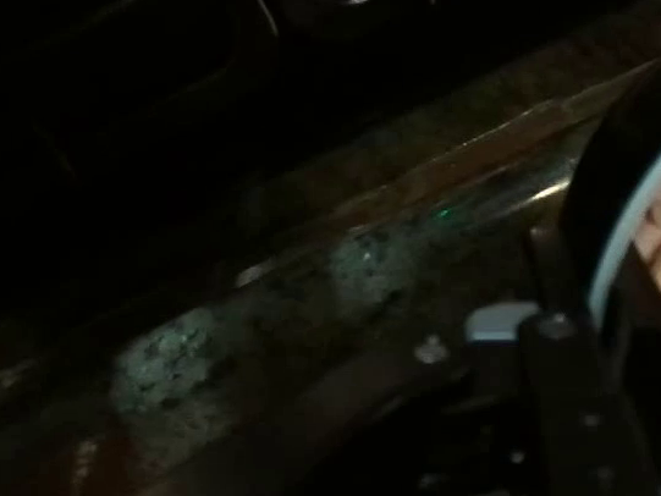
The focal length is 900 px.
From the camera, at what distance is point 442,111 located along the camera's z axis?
44.6 centimetres

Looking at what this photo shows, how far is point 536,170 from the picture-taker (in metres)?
0.297

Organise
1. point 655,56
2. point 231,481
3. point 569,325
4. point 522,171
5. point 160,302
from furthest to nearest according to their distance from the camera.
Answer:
point 160,302 → point 655,56 → point 522,171 → point 569,325 → point 231,481

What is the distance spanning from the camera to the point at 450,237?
29.4 cm

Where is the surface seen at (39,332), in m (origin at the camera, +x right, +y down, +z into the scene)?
(-0.156, 0.045, 0.503)

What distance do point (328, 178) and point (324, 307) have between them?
0.170m

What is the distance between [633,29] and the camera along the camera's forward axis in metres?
0.428

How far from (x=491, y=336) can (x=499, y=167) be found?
176 millimetres

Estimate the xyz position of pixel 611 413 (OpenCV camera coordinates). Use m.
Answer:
(0.032, 0.019, 0.100)

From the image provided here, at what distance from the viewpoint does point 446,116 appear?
44.7 cm

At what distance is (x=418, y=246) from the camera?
296 millimetres

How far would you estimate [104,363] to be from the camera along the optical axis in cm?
32.3

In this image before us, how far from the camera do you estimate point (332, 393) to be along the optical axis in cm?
11.4

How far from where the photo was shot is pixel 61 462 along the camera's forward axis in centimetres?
32.5

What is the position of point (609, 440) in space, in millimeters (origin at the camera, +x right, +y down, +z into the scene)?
(30, 21, 95)

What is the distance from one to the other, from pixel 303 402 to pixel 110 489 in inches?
9.40

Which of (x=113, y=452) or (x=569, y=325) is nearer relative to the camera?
(x=569, y=325)

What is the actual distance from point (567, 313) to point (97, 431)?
22.5cm

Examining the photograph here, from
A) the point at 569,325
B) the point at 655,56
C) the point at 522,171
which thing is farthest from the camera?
the point at 655,56

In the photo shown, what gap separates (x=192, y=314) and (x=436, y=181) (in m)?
0.175

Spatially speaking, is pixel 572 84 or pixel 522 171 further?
pixel 572 84

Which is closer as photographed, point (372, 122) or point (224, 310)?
point (224, 310)

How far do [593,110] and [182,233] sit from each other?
0.717 feet
